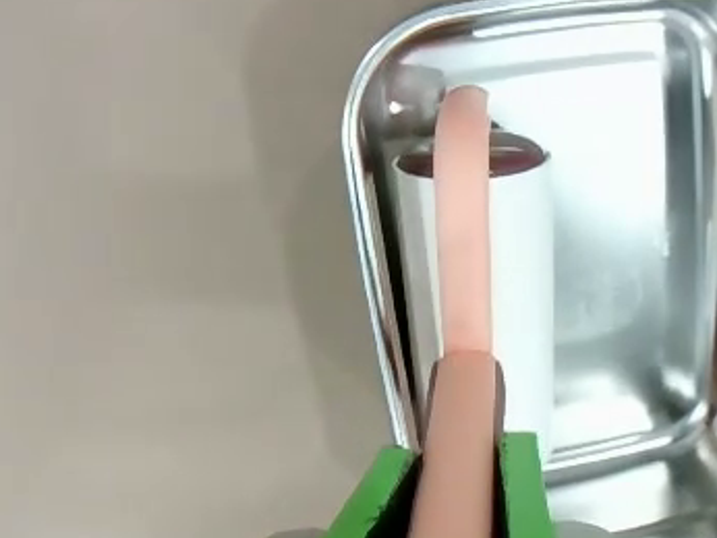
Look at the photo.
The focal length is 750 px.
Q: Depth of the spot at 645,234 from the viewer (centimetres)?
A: 23.9 cm.
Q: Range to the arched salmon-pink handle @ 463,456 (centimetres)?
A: 13.8 cm.
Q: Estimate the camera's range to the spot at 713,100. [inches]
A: 8.4 in.
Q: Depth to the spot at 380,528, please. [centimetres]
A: 12.3 cm.
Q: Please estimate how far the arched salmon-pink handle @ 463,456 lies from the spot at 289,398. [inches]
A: 5.1 in.
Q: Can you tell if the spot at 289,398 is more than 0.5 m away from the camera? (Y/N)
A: N.
